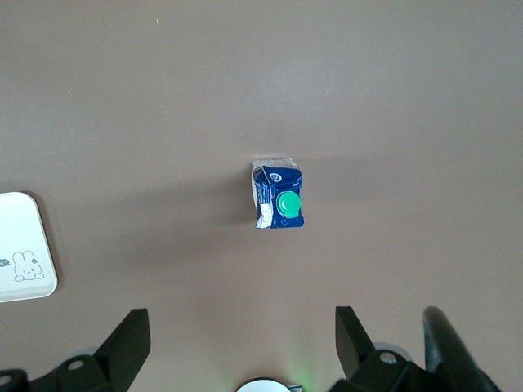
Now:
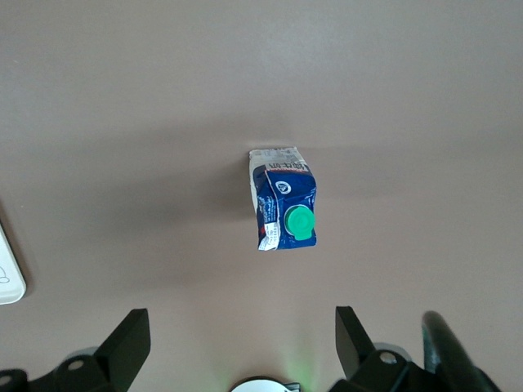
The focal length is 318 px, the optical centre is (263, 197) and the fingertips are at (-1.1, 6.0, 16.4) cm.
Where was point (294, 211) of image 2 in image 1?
[284, 195]
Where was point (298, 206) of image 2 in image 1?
[287, 191]
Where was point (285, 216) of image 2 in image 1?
[277, 199]
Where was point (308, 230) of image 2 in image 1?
[295, 210]
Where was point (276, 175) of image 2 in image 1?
[270, 169]
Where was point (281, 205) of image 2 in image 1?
[273, 189]
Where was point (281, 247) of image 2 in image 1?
[274, 225]
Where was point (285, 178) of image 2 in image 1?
[277, 171]
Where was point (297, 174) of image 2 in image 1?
[287, 169]
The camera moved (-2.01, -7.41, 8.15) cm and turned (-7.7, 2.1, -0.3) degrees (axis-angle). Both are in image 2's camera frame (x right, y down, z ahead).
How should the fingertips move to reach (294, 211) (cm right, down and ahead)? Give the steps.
Match in image 1: (284, 195)
Lens distortion: small
Without the rotation = (284, 195) rotated by (7.7, -2.1, 0.3) degrees = (273, 152)
Disparity in y = 152 - 211 = -59 px
Pixels from centre = 152 - 197 = -45 px
Depth = (focal length * move down - pixels from centre * move ahead) / disparity = (318 * (-7.41) - (-45) * 8.15) / (-59) = (-2356.38 - (-366.75)) / (-59) = -1989.63 / (-59) = 33.7 cm
Right of the camera = (x - centre x) * depth / focal length = (294 - 263) * 33.7 / 318 = 3.3 cm
Down from the camera = (y - centre y) * depth / focal length = (211 - 197) * 33.7 / 318 = 1.5 cm
From the fingertips = (right, down, depth) - fingertips = (3.3, 1.5, 33.7) - (-1.1, 6.0, 16.4) = (4.4, -4.5, 17.3) cm
Between the fingers? no
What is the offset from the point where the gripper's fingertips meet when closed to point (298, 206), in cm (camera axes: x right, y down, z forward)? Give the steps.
Match in image 1: (287, 191)
Lens distortion: small
Without the rotation = (287, 191) rotated by (7.7, -2.1, 0.3) degrees = (276, 148)
Disparity in y = 148 - 206 = -58 px
Pixels from centre = 148 - 197 = -49 px
Depth = (focal length * move down - pixels from centre * move ahead) / disparity = (318 * (-7.41) - (-49) * 8.15) / (-58) = (-2356.38 - (-399.35)) / (-58) = -1957.03 / (-58) = 33.7 cm
Right of the camera = (x - centre x) * depth / focal length = (298 - 263) * 33.7 / 318 = 3.7 cm
Down from the camera = (y - centre y) * depth / focal length = (206 - 197) * 33.7 / 318 = 1.0 cm
From the fingertips = (right, down, depth) - fingertips = (3.7, 1.0, 33.7) - (-1.1, 6.0, 16.4) = (4.8, -5.0, 17.3) cm
Between the fingers? no
